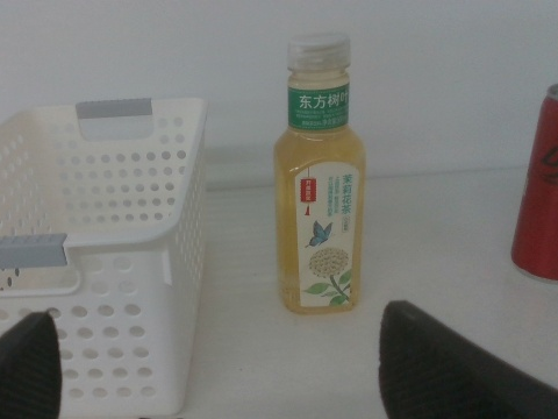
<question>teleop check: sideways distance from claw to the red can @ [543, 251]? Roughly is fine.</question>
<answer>Looks like 26 cm to the right.</answer>
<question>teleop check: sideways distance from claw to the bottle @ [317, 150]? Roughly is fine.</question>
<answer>Looks like 7 cm to the right.</answer>
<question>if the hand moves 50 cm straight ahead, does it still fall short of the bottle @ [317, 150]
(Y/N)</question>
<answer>N</answer>
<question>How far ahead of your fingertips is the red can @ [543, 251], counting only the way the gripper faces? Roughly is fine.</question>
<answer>About 27 cm.</answer>
